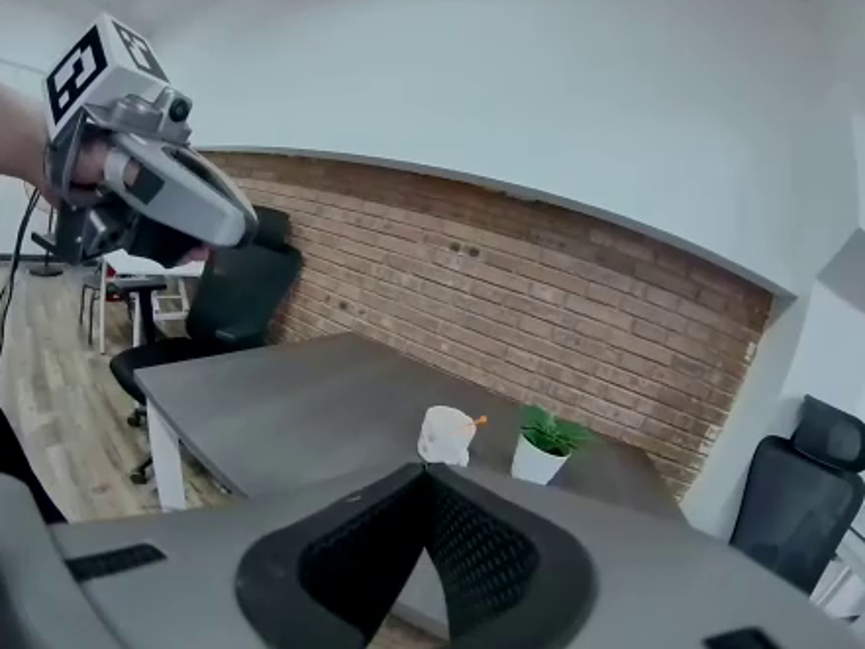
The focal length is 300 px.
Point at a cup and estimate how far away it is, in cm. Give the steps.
Position in the image: (448, 436)
Endpoints: (420, 429), (469, 442)
Apparent span = sqrt((469 - 420)^2 + (442 - 429)^2) = 51 px
Physical span: about 9.5 cm
Depth = focal length * physical span / apparent span = 300 * 9.5 / 51 = 55.9 cm
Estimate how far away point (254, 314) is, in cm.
118.0
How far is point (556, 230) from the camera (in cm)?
92.2
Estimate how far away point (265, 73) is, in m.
1.130
